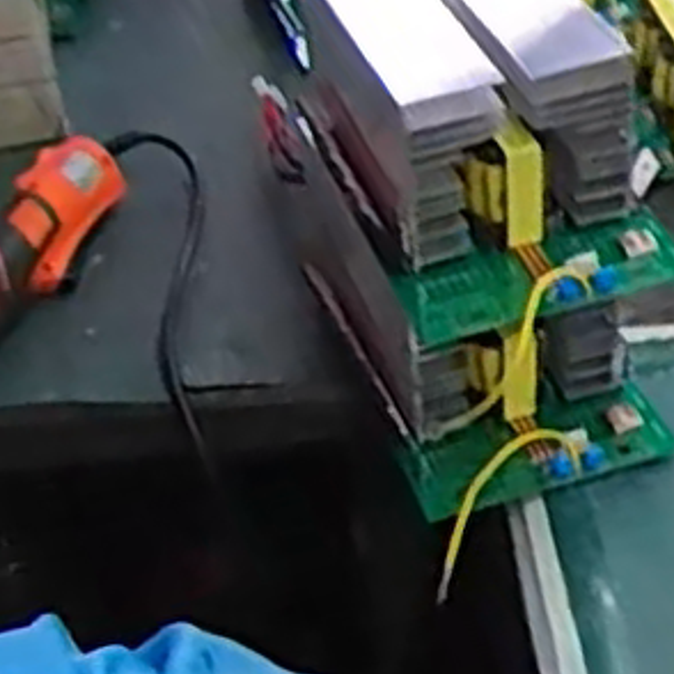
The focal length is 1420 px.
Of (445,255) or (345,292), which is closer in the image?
(445,255)

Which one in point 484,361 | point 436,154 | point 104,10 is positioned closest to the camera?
point 436,154

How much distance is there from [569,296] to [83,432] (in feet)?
0.875

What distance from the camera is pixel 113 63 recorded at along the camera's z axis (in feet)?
3.125

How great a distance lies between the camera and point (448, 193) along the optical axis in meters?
0.585

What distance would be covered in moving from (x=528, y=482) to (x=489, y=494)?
19mm

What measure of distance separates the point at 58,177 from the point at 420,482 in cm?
28.5

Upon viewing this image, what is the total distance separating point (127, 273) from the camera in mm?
779

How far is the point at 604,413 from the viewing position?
0.666 meters

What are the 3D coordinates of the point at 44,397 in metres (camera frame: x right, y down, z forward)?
(-0.141, 0.029, 0.689)

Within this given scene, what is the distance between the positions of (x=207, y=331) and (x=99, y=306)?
0.190ft

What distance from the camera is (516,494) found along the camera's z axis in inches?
24.81

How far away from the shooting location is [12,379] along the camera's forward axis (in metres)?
0.694

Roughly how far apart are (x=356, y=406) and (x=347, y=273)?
0.231 ft

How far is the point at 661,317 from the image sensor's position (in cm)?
72.3

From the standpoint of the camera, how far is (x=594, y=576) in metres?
0.600

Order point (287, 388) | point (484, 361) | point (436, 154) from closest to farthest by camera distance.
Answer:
point (436, 154) → point (484, 361) → point (287, 388)

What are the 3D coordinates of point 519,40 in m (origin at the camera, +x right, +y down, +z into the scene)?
(0.097, -0.158, 0.747)

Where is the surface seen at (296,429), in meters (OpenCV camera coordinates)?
(-0.020, 0.047, 0.727)

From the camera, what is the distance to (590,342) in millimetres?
645

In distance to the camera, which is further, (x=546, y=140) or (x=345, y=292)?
(x=345, y=292)

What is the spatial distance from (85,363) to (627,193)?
0.910 feet

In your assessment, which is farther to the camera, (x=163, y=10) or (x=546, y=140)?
(x=163, y=10)
